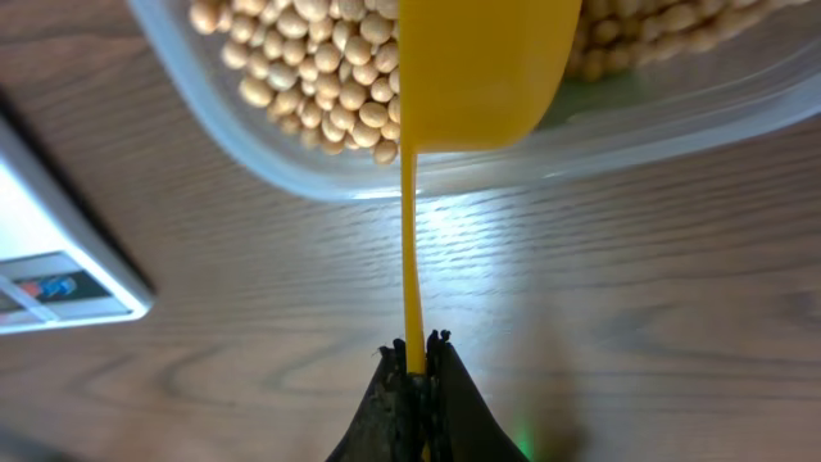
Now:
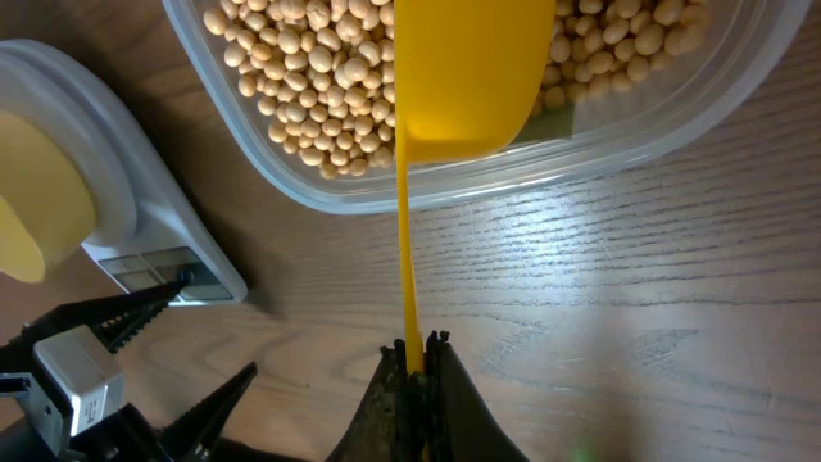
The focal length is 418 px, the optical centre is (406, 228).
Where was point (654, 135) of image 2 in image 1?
[778, 101]
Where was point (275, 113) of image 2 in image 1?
[248, 66]
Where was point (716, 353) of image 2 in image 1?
[681, 324]
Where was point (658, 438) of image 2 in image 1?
[616, 407]
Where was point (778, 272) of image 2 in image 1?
[748, 245]
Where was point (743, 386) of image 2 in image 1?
[698, 351]
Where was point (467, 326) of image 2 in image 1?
[434, 320]
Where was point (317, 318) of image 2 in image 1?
[249, 327]
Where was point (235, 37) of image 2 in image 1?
out of view
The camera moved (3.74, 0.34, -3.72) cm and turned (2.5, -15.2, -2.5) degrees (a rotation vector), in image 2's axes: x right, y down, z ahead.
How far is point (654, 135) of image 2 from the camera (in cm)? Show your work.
Match in image 1: (778, 101)
Lens distortion: small
Corrected for the turn = (778, 101) rotated by (-2.5, 15.2, 2.5) degrees = (1045, 103)
Shift in x = 1045 - 654 = 391 px
Pixels from centre = 1045 - 406 = 639 px
Depth = (focal length · move right - pixels from centre · move ahead) / shift = (418 · 3.74 - 639 · (-3.72)) / 391 = (1563.32 - (-2377.08)) / 391 = 3940.4 / 391 = 10.1 cm
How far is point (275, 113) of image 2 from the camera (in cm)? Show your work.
Match in image 1: (248, 66)
Lens distortion: small
Corrected for the turn = (248, 66) rotated by (-2.5, 15.2, 2.5) degrees = (373, 91)
Shift in x = 373 - 275 = 98 px
Pixels from centre = 373 - 406 = -33 px
Depth = (focal length · move right - pixels from centre · move ahead) / shift = (418 · 3.74 - (-33) · (-3.72)) / 98 = (1563.32 - 122.76) / 98 = 1440.56 / 98 = 14.7 cm
